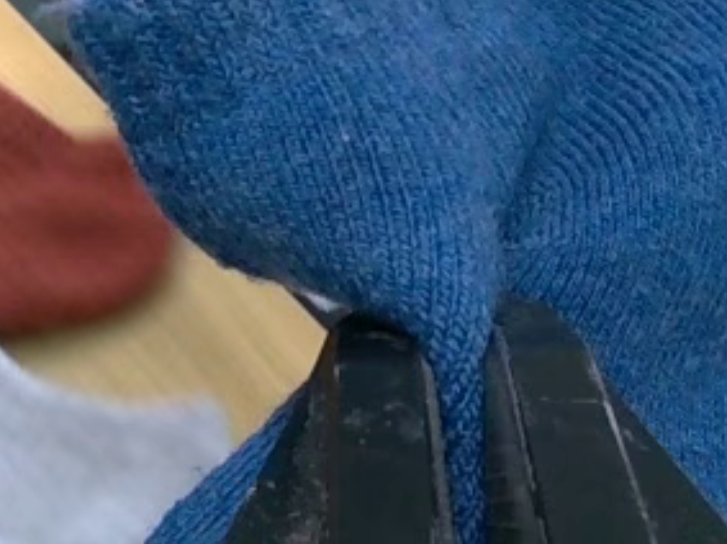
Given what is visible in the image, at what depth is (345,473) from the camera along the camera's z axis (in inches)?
2.71

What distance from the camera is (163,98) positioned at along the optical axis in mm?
92

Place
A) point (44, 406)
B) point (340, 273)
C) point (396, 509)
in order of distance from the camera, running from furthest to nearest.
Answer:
point (44, 406), point (340, 273), point (396, 509)

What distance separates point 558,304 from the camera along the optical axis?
4.09 inches

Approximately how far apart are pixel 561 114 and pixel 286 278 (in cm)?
3.9

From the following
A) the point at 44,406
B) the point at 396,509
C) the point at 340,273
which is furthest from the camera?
the point at 44,406

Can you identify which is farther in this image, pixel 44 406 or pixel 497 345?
pixel 44 406

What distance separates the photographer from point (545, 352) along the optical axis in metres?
0.08

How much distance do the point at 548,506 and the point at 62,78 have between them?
0.28 m

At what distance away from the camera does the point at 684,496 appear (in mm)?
70

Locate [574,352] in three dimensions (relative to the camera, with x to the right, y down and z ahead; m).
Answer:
(0.017, 0.007, 0.081)

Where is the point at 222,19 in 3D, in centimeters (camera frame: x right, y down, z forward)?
(-1.3, -2.4, 9.4)

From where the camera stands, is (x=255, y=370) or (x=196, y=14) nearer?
(x=196, y=14)

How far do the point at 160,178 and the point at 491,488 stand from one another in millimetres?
45

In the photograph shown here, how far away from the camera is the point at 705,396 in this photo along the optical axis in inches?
4.56

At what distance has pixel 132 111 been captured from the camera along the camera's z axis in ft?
0.31

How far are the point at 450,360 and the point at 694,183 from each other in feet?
0.14

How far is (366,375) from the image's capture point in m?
0.08

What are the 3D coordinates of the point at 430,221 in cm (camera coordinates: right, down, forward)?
(0.6, -0.5, 9.1)

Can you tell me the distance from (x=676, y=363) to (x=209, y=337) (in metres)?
0.16

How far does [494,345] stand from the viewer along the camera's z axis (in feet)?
0.27

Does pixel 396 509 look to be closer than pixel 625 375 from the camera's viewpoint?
Yes
